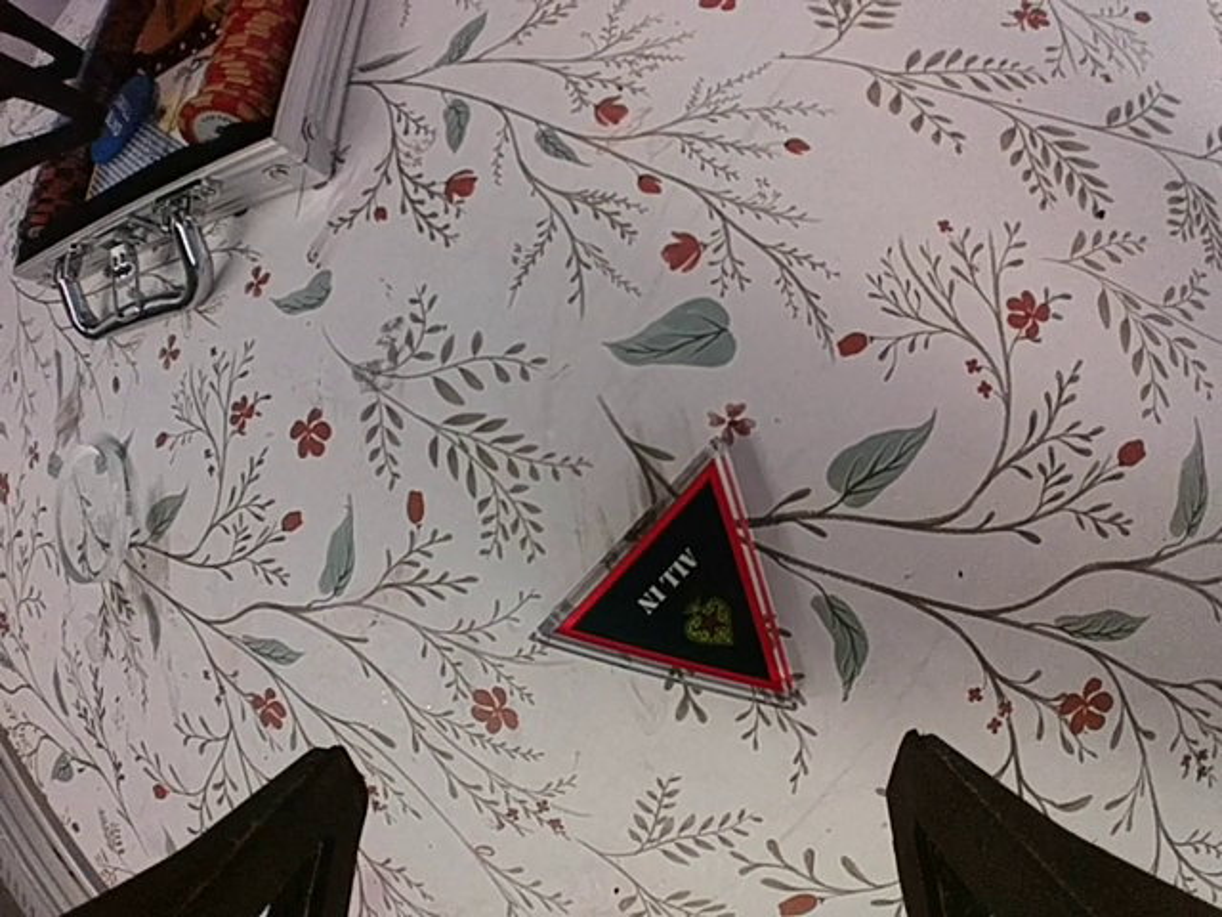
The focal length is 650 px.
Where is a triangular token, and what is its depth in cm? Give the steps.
Pixel: (676, 597)
Edges: (627, 539), (791, 693)
Size in pixels = sqrt((791 - 627)^2 + (693 - 539)^2) = 225 px
Actual size ≈ 5.8 cm
Distance = focal length * actual size / size in pixels = 650 * 5.8 / 225 = 16.8 cm
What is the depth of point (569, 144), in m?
0.186
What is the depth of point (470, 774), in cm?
17.1
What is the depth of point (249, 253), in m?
0.216
